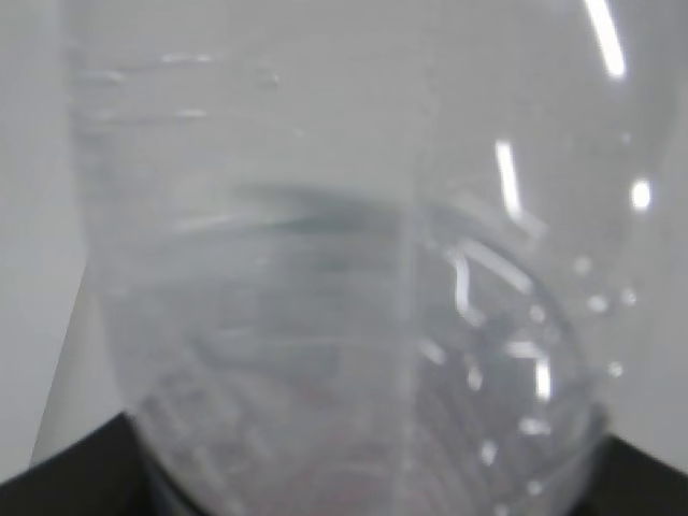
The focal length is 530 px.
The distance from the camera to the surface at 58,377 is 36.9cm.
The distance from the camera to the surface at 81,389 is 38.8cm.
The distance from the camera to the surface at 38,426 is 35.1cm.
